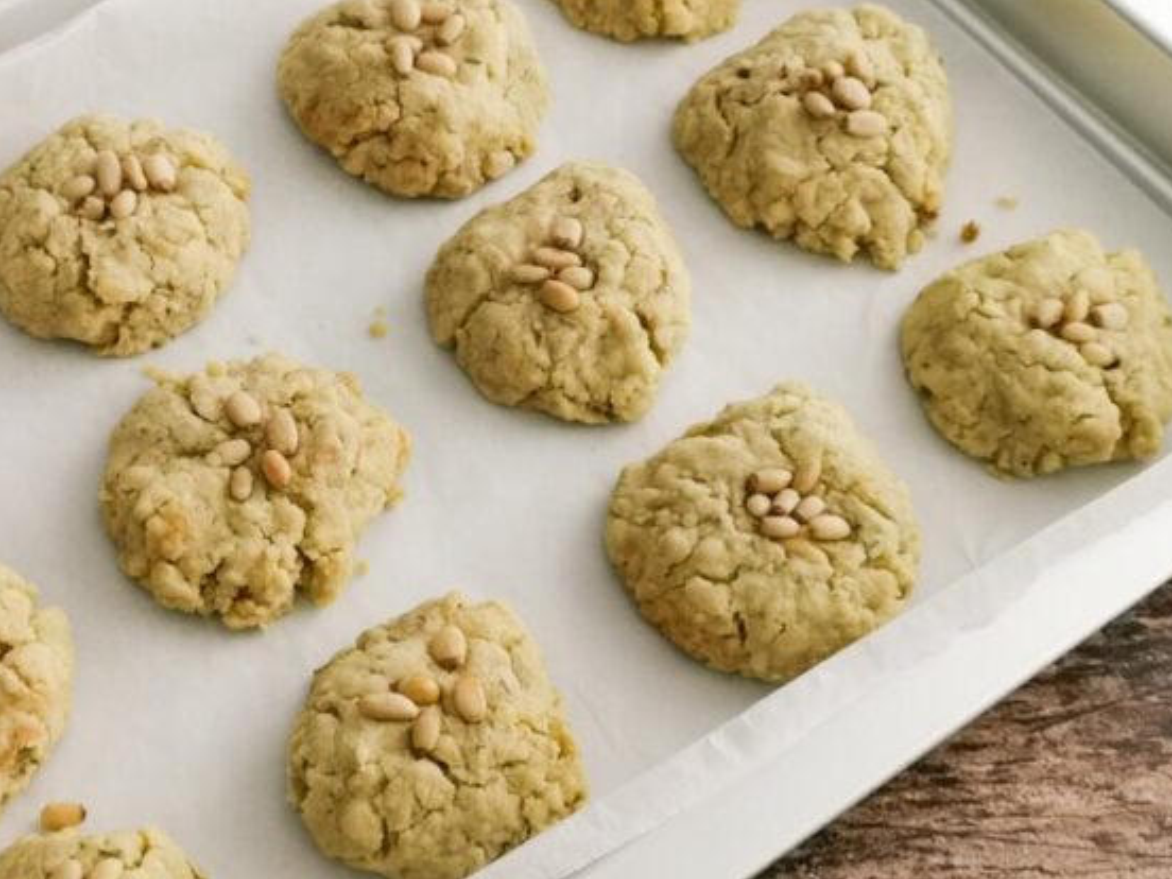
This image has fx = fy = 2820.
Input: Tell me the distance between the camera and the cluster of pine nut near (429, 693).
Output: 22 inches
